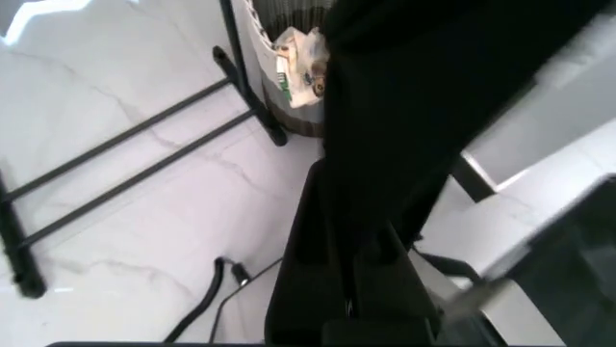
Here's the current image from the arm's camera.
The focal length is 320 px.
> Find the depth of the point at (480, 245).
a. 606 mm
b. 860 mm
b.
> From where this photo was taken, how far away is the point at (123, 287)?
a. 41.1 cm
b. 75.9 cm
b.
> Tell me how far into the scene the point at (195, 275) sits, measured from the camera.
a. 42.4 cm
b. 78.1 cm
b.
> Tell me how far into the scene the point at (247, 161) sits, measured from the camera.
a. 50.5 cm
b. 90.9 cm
b.
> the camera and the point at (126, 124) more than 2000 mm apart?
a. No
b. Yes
a.
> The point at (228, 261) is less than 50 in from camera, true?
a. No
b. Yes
b.
